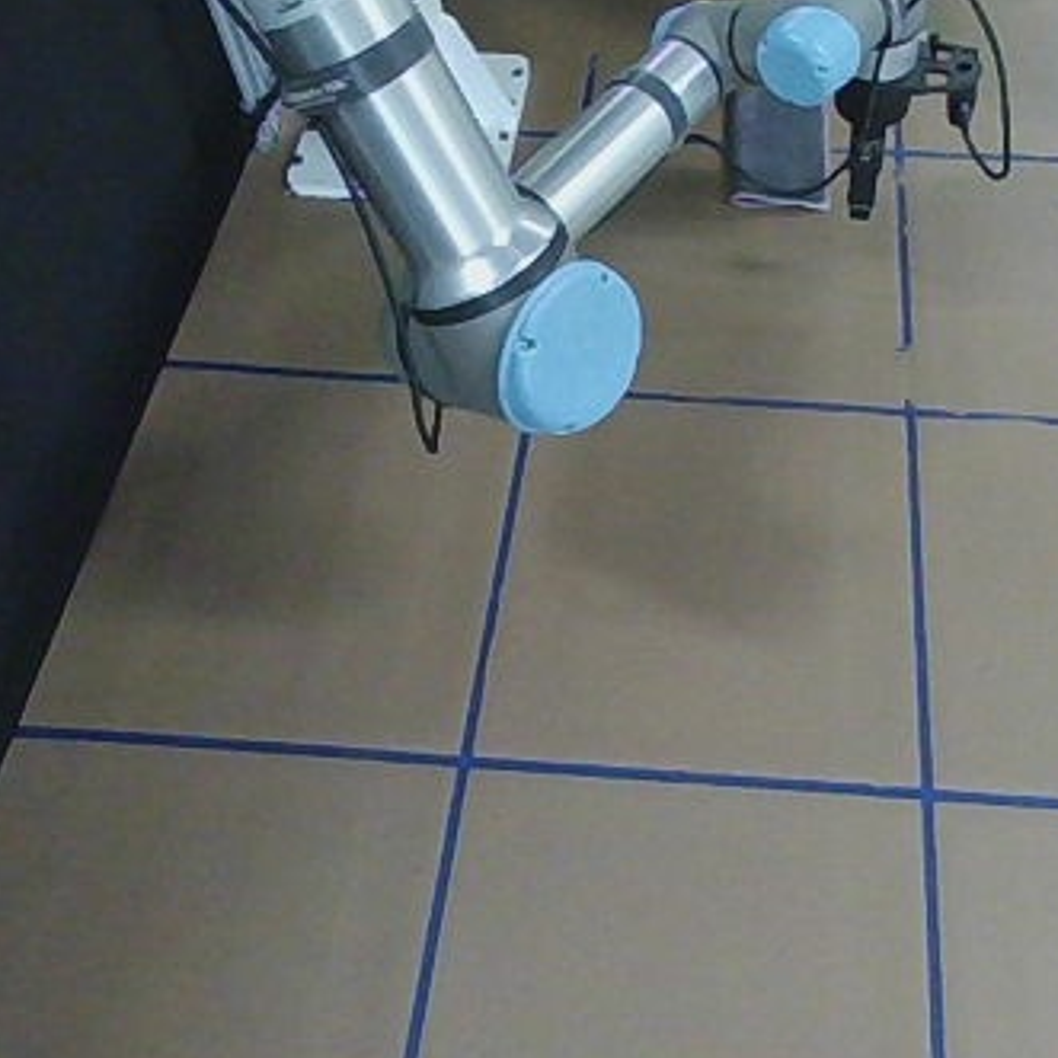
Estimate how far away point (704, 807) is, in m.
1.000
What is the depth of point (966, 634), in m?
1.092
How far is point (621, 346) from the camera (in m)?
0.797
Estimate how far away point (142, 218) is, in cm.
139.2
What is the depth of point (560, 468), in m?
1.197
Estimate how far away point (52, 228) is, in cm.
119.1
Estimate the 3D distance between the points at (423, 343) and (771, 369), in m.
0.530
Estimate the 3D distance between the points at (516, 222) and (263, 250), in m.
0.726
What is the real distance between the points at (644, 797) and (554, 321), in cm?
46.4
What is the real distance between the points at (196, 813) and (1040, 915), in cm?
70.5
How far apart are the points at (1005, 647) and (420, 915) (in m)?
0.558
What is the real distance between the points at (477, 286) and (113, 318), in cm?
81.6
